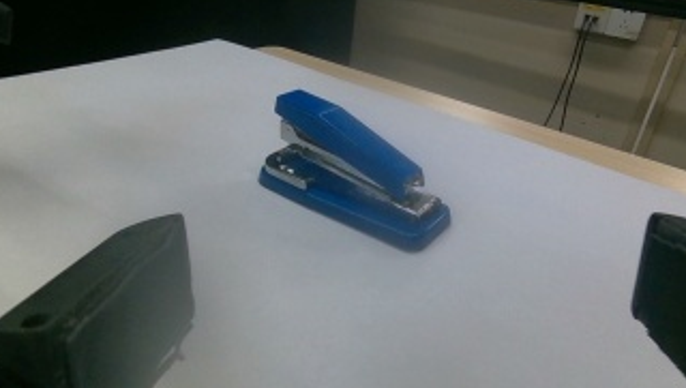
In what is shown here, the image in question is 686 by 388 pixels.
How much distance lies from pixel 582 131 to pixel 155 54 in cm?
127.1

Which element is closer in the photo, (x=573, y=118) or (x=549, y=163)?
(x=549, y=163)

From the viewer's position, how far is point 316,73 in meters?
0.55

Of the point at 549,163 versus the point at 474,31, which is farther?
the point at 474,31

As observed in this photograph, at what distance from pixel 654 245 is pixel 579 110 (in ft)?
4.89

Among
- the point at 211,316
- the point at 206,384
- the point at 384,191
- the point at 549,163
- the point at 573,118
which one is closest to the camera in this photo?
the point at 206,384

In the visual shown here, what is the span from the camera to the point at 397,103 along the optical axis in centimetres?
47.6

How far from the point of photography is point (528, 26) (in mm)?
1374

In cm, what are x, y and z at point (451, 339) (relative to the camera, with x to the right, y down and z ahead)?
(5.1, 6.9, 21.7)

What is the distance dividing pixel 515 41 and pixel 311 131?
51.67 inches

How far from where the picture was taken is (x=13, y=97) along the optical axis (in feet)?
1.51

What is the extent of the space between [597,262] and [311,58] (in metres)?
0.51

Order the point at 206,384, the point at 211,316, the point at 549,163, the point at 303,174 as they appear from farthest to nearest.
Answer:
the point at 549,163 > the point at 303,174 > the point at 211,316 > the point at 206,384

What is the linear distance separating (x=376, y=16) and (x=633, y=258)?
5.153 feet

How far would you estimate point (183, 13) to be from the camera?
97.3 cm

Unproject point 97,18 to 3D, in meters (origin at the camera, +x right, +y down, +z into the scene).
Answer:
(-0.434, -0.312, 0.852)

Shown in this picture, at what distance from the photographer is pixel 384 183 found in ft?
0.93

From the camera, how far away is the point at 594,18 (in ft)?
4.10

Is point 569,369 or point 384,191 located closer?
point 569,369

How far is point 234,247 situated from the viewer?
271mm

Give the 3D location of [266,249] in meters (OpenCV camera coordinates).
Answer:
(-0.043, 0.032, 0.271)

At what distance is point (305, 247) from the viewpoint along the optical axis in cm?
27.3

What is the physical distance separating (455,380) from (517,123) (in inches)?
15.02
